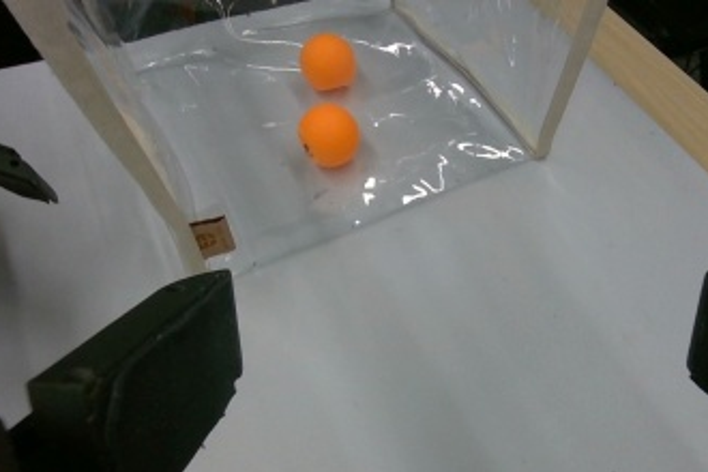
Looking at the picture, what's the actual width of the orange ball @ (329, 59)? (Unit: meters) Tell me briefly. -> Width-wise, the orange ball @ (329, 59) comes in at 0.039 meters.
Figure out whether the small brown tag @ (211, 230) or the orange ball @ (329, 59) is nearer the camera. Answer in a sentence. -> Of the orange ball @ (329, 59) and the small brown tag @ (211, 230), the camera is closer to the small brown tag.
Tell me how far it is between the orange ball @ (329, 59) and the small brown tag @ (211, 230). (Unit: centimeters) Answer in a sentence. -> The 3D distance between the orange ball @ (329, 59) and the small brown tag @ (211, 230) comes to 16.8 centimeters.
